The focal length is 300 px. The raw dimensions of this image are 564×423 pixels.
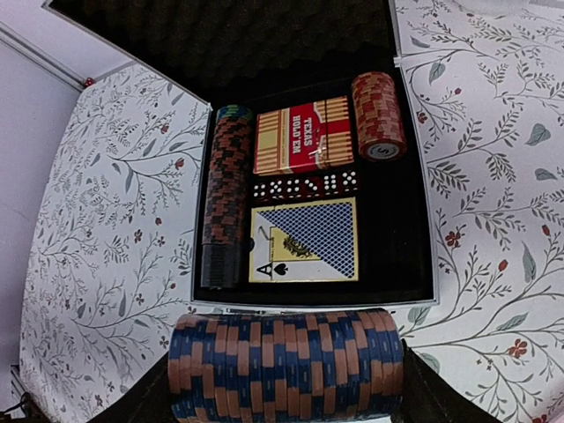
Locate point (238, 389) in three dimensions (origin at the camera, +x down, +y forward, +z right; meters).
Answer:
(0.050, 0.073, -0.013)

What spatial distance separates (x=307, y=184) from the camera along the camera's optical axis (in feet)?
0.828

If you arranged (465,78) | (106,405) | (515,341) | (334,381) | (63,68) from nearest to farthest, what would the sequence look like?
(334,381) < (515,341) < (465,78) < (106,405) < (63,68)

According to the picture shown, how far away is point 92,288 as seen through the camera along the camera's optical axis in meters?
0.362

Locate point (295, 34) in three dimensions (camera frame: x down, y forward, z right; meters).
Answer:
(-0.142, 0.216, 0.010)

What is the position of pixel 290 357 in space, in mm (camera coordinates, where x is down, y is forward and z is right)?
(41, 77, 2)

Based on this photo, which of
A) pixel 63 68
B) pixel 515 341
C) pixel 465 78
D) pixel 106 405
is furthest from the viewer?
pixel 63 68

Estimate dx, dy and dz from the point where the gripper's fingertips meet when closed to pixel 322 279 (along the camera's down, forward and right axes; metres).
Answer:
(0.000, 0.125, 0.028)

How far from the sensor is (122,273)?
34.2 cm

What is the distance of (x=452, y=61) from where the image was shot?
248 millimetres

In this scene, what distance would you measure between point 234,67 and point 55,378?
558 mm

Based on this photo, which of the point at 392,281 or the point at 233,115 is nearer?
the point at 392,281

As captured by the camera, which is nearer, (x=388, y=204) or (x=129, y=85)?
(x=388, y=204)

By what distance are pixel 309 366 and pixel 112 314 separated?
0.357 meters

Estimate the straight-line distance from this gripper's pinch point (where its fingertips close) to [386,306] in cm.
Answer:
11.9

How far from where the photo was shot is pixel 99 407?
0.304 metres

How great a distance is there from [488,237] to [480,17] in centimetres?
25.7

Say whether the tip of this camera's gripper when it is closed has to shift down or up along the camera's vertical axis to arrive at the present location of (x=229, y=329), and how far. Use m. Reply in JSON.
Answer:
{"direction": "up", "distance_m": 0.017}

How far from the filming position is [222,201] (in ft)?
0.833

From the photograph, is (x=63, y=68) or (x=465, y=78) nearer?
(x=465, y=78)

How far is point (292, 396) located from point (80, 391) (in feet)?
1.508

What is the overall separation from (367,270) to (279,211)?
3.40 inches

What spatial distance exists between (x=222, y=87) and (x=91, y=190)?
30.6 centimetres

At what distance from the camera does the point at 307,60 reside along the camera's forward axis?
252mm

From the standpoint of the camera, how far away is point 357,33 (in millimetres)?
215

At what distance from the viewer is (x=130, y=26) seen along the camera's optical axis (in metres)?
0.178

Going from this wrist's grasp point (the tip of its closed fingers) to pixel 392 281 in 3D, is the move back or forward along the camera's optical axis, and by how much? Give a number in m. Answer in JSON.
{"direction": "forward", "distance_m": 0.104}
